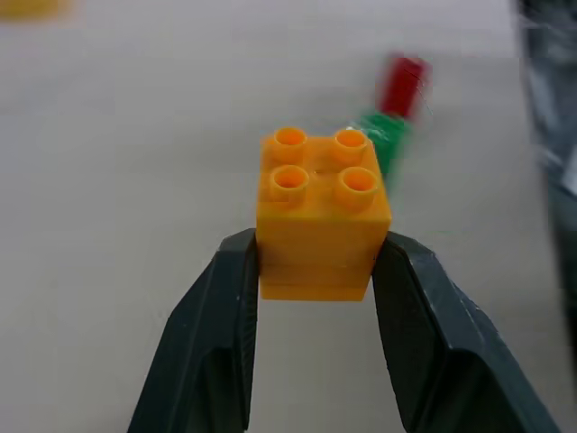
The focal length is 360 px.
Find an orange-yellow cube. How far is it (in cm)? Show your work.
Pixel: (323, 211)
Edge pixels: (256, 213), (391, 217)
Size in the image = sqrt((391 - 256)^2 + (217 - 213)^2) = 135 px
Real size: about 3.2 cm
Depth = focal length * real size / size in the image = 360 * 3.2 / 135 = 8.5 cm
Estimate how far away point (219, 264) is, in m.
0.077
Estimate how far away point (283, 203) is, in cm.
8.6
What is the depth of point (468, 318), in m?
0.062
